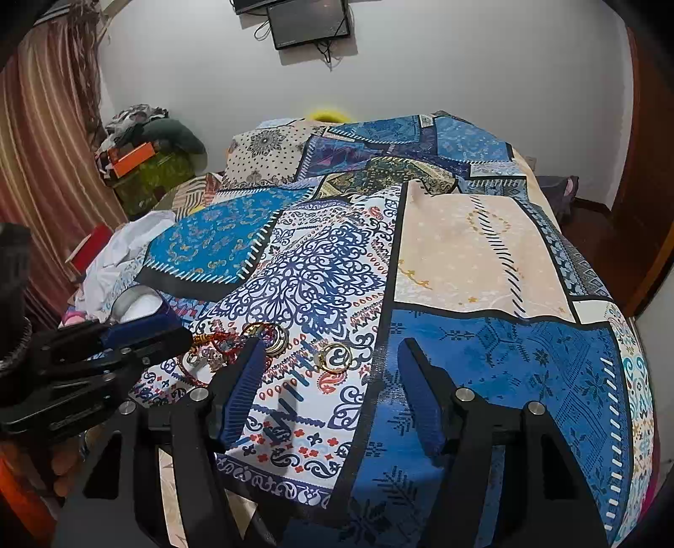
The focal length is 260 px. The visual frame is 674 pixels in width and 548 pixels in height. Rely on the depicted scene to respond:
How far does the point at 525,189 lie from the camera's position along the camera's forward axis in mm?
379

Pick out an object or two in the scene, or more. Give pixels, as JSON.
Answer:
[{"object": "gold ring", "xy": [335, 358]}]

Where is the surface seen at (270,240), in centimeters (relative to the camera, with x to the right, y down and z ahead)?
(-7.1, -4.6, 31.1)

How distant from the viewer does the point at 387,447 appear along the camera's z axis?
99 millimetres

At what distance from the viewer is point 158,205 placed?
1.029m

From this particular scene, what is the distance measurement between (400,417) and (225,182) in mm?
677

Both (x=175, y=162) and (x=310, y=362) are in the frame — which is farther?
(x=175, y=162)

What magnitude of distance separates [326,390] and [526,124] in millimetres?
1690

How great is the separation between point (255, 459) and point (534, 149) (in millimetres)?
1805

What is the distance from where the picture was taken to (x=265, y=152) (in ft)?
1.919

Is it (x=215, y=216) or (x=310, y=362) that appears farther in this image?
(x=215, y=216)

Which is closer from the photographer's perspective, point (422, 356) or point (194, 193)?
point (422, 356)

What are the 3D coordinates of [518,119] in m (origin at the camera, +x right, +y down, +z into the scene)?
(1.067, -0.899, 0.959)

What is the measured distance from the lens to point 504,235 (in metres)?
0.225

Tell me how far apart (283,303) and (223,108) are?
167.2 cm

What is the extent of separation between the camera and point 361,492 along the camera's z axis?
0.077 meters

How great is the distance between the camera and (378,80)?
3.457 feet

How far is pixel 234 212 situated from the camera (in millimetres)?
395
